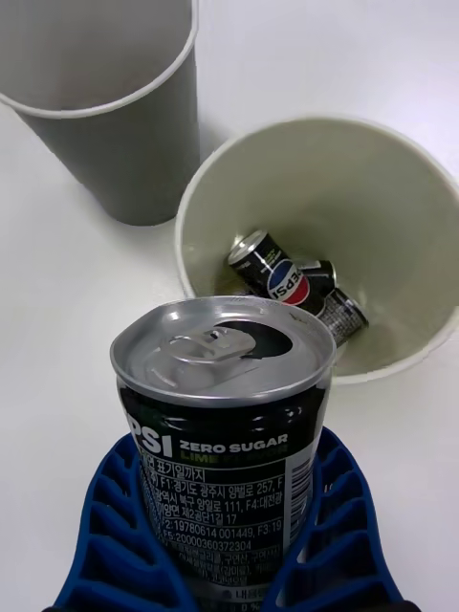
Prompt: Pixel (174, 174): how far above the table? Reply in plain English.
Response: Pixel (174, 174) is 95 mm above the table.

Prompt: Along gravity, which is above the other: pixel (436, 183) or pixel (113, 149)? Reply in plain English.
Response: The one that's higher is pixel (436, 183).

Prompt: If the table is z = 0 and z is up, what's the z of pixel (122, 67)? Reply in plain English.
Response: Relative to the table, the height of pixel (122, 67) is 123 mm.

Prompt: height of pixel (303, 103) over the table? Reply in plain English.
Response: Relative to the table, the height of pixel (303, 103) is 21 mm.

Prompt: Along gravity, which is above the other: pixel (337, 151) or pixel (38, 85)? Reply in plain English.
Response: The one that's higher is pixel (337, 151).

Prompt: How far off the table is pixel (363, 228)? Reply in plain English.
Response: Relative to the table, the height of pixel (363, 228) is 131 mm.

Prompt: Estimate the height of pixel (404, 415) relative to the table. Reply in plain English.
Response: Relative to the table, the height of pixel (404, 415) is 0 mm.

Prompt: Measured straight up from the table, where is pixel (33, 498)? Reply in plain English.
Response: Pixel (33, 498) is 0 mm above the table.

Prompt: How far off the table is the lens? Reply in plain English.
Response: The camera is 459 mm above the table.

